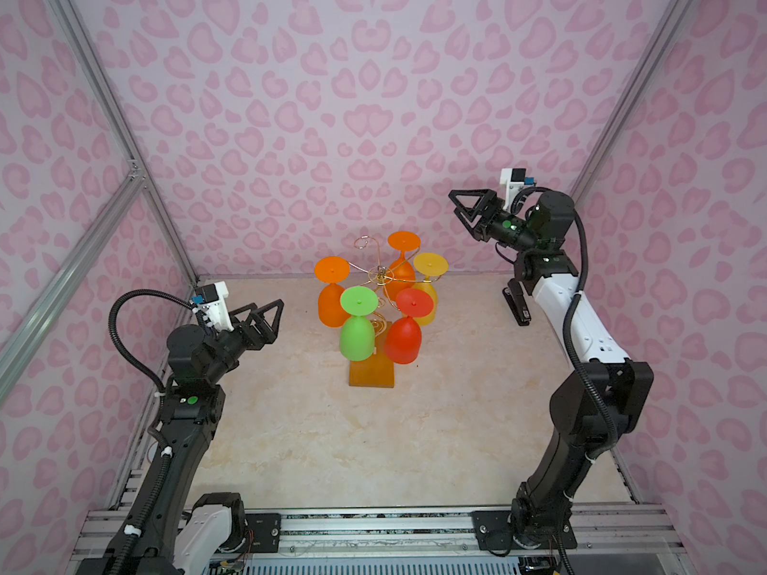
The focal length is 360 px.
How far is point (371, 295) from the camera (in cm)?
71.6
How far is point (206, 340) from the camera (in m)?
0.564
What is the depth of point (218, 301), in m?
0.636
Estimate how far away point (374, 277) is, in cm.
78.9
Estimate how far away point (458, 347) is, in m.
1.047
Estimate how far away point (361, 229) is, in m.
1.130
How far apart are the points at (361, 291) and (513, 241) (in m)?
0.309
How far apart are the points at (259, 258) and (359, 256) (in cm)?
33.7
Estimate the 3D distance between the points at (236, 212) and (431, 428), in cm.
81.9
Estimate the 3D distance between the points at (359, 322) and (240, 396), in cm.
42.6
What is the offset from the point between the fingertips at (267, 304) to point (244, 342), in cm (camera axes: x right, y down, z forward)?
-2.7, 7.2, -7.0
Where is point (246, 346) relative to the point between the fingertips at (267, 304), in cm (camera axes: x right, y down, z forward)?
-2.6, 7.9, -6.4
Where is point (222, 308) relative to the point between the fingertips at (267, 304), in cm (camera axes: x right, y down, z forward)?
-6.1, 0.8, -9.1
